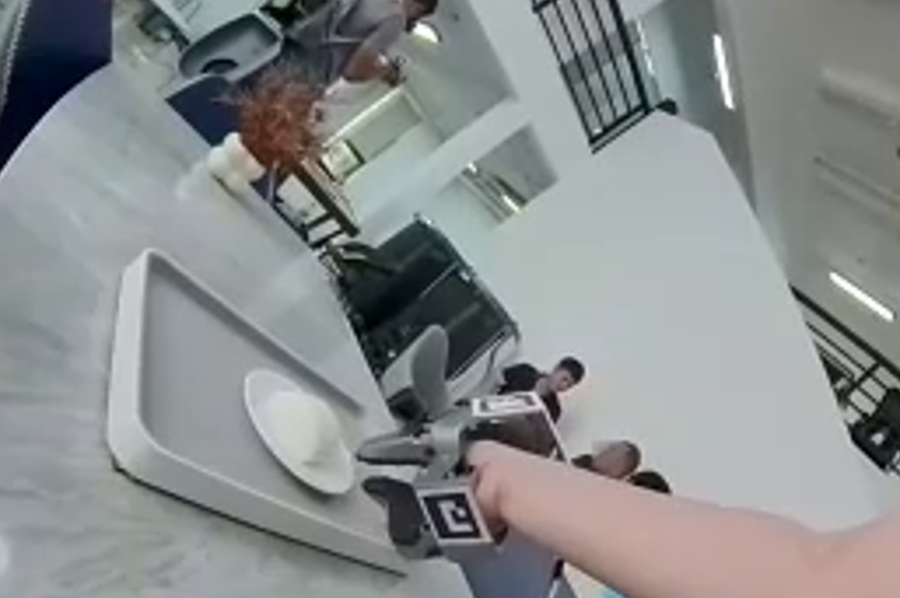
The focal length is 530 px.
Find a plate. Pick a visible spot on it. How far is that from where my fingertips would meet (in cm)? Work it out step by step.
Where the fingertips would meet: pixel (535, 583), depth ≈ 11.0 cm
Plate: pixel (327, 477), depth ≈ 51.8 cm
Forward = object depth - fingertip depth = 51.8 - 11.0 = 40.8 cm
Right of the fingertips ≈ -18.3 cm
Down from the fingertips ≈ 8.7 cm
Total distance = √(forward² + right² + down²) = √(40.8² + (-18.3)² + 8.7²) = 45.6 cm
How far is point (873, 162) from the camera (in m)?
5.637
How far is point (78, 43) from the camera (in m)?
0.602
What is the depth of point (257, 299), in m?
0.720
